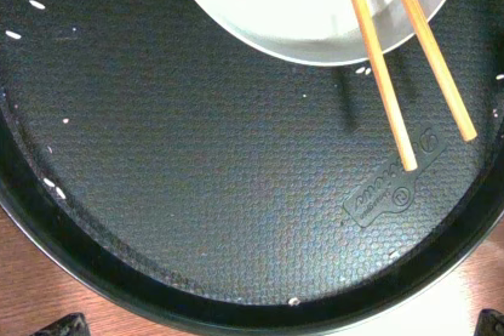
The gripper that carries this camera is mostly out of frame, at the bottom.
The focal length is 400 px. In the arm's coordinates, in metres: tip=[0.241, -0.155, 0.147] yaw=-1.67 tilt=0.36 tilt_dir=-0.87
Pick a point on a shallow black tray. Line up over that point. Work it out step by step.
Shallow black tray: pixel (229, 209)
Spot straight below the gripper: (219, 200)
Gap right in the image: about 0.006 m
Gap up in the image: about -0.005 m
Image right, in the arm's axes = (cos(yaw), sin(yaw)) = (cos(-1.67), sin(-1.67)) = (-0.099, -0.995)
Image up, in the arm's axes = (-sin(yaw), cos(yaw)) = (0.995, -0.099)
Move = gap right * image right + gap up * image up = 0.006 * (-0.099, -0.995) + (-0.005) * (0.995, -0.099) = (-0.006, -0.005) m
Goal = tip + move = (0.241, -0.155) + (-0.006, -0.005) = (0.235, -0.160) m
Length of the move = sqrt((-0.006)^2 + (-0.005)^2) = 0.008 m
Lined up before the move (within 0.02 m)? 0.008 < 0.02, so yes
